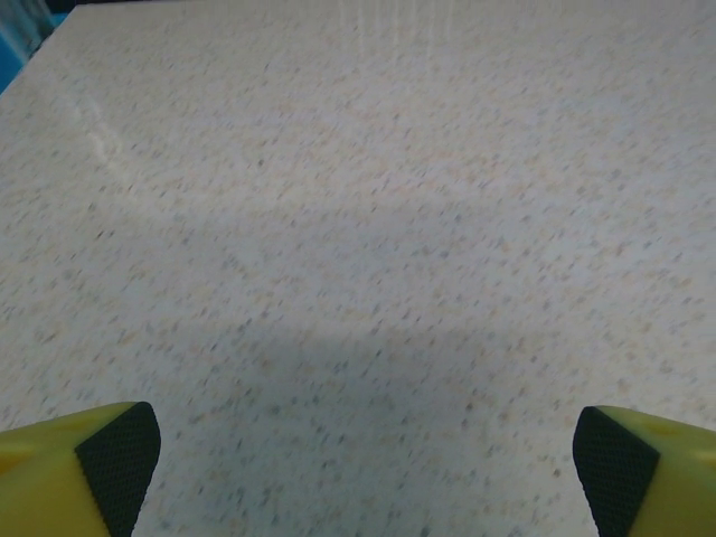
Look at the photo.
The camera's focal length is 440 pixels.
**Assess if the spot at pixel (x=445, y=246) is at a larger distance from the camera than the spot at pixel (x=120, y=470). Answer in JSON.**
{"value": true}

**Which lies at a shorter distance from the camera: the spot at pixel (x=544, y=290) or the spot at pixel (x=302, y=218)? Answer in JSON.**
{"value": "spot at pixel (x=544, y=290)"}

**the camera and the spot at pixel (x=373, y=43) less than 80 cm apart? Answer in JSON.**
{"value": true}

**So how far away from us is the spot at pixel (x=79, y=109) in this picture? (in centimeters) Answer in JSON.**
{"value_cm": 32.5}

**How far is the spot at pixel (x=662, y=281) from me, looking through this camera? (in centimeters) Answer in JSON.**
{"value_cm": 20.5}

